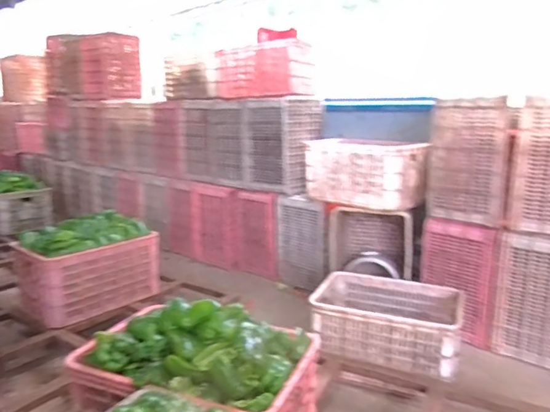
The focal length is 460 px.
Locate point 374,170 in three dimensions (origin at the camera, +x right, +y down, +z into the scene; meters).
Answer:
(0.366, -0.132, 1.686)

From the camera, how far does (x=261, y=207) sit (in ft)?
7.67

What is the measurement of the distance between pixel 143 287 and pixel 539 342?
4.758 feet

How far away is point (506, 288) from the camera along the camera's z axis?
1.43 m

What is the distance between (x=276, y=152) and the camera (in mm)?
2069

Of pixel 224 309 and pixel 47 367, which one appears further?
pixel 47 367

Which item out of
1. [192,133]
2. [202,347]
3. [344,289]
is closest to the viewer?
[202,347]

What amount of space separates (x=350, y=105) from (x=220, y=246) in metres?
1.01

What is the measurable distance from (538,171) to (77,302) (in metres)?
1.60

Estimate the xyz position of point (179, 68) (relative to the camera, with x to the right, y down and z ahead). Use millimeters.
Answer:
(-507, -728, 2442)

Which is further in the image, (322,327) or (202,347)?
(322,327)

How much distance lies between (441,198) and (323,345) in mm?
629

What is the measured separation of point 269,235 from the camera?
2199mm

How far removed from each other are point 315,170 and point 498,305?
843 mm

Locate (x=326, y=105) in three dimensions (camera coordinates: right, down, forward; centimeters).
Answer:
(22.4, -43.9, 201.3)

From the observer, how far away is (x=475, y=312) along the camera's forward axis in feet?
5.00

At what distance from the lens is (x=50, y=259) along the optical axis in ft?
5.48

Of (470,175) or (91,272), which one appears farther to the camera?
(91,272)

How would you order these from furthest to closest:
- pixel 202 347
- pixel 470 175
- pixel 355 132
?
pixel 355 132 → pixel 470 175 → pixel 202 347

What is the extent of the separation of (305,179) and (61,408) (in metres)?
1.23

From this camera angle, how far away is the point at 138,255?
1.86 metres

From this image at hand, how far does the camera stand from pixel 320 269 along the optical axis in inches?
80.78

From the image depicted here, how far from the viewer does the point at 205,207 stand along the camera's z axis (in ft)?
7.96
